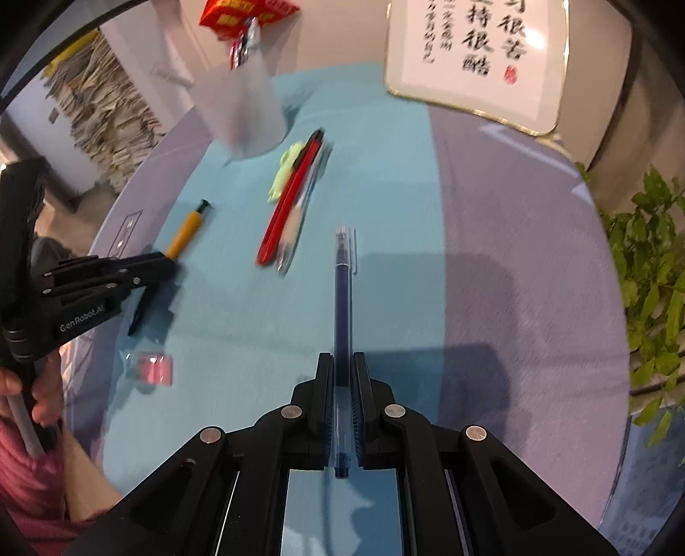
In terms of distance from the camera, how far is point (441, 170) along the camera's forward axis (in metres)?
0.177

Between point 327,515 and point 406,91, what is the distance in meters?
0.365

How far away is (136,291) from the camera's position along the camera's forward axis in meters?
0.188

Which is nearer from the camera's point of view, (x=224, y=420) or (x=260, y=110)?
(x=224, y=420)

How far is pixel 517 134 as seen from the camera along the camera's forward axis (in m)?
0.182

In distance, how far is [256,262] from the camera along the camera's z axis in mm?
171

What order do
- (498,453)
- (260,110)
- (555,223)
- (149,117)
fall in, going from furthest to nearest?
1. (149,117)
2. (260,110)
3. (555,223)
4. (498,453)

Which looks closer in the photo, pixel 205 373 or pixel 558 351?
pixel 558 351

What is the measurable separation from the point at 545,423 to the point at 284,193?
0.221 meters

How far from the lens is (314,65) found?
439mm

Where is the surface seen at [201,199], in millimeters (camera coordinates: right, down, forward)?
(-133, -89, 217)

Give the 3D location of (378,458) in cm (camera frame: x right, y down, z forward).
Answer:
(1.1, 4.8, 6.5)

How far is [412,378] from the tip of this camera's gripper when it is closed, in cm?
3.6

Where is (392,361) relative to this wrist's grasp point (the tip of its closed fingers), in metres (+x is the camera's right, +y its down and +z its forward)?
(0.025, -0.001, 0.001)

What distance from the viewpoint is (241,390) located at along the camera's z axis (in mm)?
137

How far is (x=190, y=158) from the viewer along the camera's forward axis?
26.1 centimetres

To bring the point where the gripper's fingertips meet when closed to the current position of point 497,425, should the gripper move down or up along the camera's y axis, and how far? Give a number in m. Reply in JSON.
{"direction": "down", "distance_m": 0.032}

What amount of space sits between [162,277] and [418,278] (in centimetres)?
18.3

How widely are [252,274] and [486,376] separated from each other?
15.4 centimetres

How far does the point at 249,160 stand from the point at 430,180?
17.1cm

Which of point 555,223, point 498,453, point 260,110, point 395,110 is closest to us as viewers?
point 498,453

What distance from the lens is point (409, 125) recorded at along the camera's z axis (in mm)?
206

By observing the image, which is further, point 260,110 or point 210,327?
point 260,110

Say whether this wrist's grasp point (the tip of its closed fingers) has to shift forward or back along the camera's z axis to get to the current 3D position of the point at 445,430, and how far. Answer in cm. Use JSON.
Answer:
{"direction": "back", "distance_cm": 5.9}

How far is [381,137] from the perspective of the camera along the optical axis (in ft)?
0.668

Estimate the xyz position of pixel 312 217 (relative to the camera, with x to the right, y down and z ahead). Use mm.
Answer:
(-19, -52, 178)

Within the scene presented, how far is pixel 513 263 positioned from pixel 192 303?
217mm
